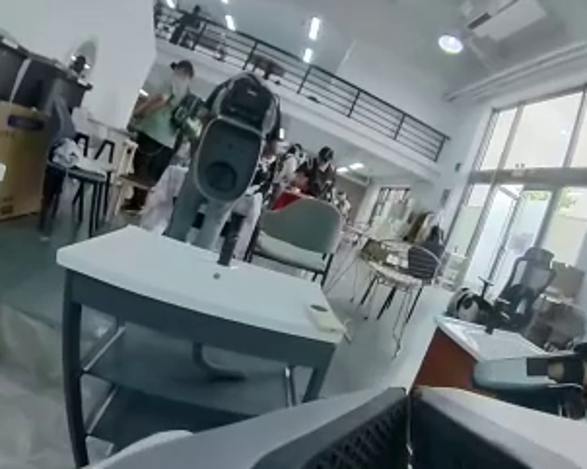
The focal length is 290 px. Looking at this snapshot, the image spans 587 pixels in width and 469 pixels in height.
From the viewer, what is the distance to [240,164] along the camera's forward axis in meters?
1.66

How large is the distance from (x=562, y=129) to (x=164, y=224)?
18.192 feet

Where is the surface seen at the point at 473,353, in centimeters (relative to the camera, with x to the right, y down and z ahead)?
(66.6, 47.5, 93.4)

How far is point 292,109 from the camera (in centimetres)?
584.1

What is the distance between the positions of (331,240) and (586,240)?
3.54 metres

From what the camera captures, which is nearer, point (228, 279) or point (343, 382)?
point (228, 279)

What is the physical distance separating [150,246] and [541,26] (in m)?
5.47

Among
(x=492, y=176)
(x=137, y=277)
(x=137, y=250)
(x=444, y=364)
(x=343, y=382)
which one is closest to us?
(x=137, y=277)

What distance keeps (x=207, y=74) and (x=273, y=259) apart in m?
5.21

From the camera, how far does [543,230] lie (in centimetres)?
337.8

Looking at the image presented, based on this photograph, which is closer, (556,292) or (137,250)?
(137,250)

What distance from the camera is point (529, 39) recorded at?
10.638 ft

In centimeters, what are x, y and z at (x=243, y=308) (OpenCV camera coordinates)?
(-13.0, 18.5, 77.3)

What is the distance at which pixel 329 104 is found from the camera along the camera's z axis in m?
5.82

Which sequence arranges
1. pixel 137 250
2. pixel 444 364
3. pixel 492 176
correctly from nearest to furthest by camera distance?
pixel 137 250, pixel 444 364, pixel 492 176

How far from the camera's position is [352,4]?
459.3 centimetres

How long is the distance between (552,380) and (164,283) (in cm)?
81.2

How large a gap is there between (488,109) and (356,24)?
10.852ft

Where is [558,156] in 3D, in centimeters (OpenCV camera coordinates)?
(410.1, -136.7, 332.0)

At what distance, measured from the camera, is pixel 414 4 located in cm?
399.2

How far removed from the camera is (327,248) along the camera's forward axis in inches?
67.50

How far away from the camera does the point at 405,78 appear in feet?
18.07

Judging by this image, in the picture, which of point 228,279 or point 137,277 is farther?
point 228,279
